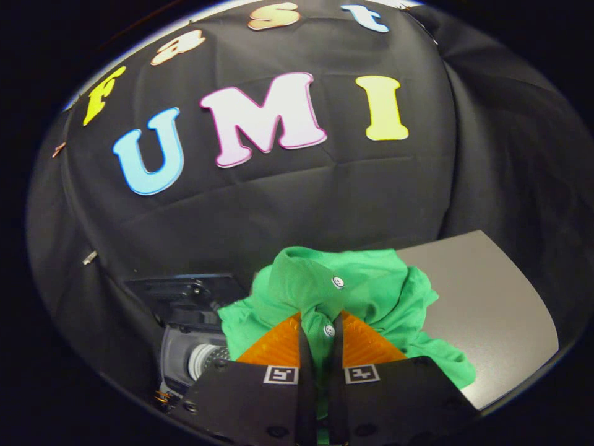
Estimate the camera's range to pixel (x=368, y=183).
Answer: around 65.1 centimeters
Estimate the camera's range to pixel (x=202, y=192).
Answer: around 61.9 centimeters
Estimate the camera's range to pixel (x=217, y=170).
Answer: around 59.2 centimeters
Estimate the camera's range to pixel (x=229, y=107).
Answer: around 50.1 centimeters
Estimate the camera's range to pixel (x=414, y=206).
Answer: around 70.1 centimeters
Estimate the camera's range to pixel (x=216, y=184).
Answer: around 61.3 centimeters
